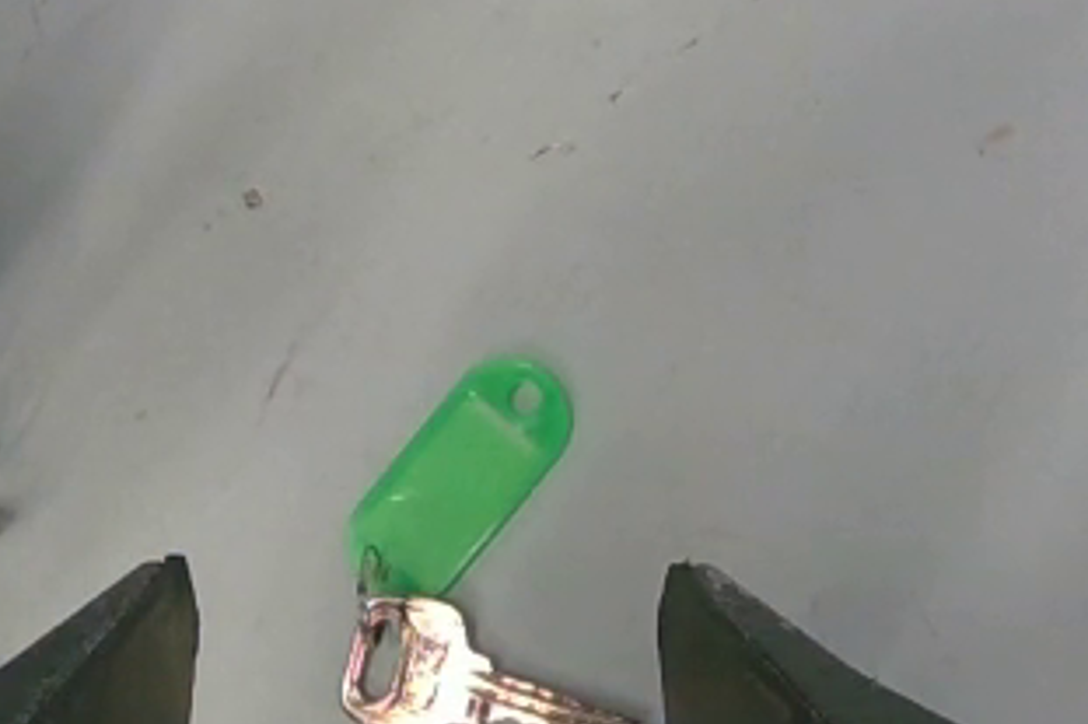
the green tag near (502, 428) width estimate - 2 cm
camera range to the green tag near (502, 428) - 24 cm
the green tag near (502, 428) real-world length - 5 cm
